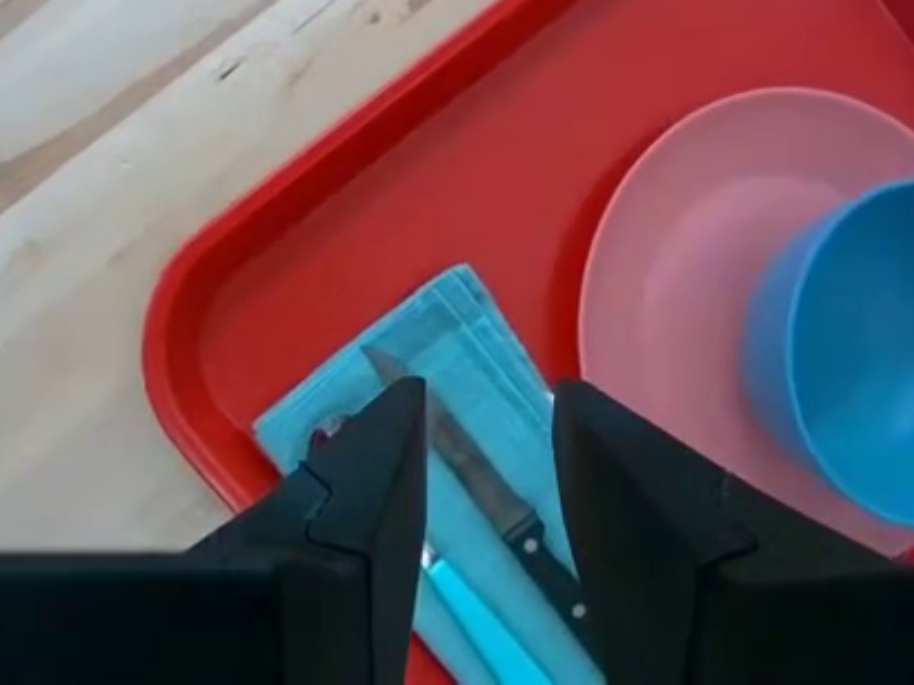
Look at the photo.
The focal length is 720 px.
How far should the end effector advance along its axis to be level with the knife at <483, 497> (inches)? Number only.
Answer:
7.1
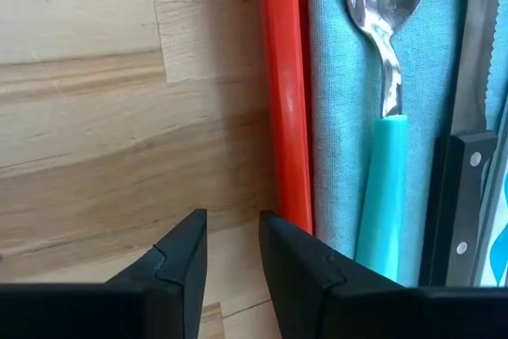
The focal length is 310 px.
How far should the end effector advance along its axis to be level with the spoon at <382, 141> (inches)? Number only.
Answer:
0.4
